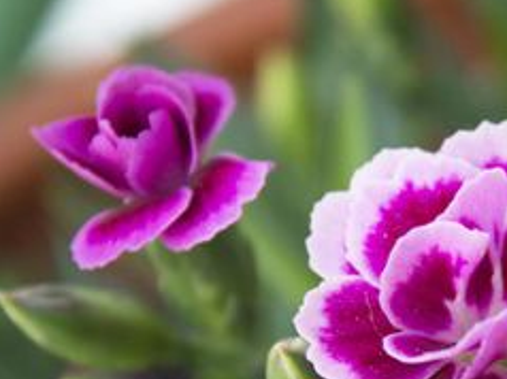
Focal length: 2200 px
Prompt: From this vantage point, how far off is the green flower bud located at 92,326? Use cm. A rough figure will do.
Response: 27 centimetres.

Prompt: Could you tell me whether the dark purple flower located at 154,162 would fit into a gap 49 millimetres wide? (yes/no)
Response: Yes.

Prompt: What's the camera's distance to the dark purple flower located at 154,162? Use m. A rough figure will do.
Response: 0.24 metres.

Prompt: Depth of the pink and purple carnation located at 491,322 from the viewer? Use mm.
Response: 221 millimetres.

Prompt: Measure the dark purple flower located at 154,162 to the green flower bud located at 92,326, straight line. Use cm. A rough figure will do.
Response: 4 centimetres.

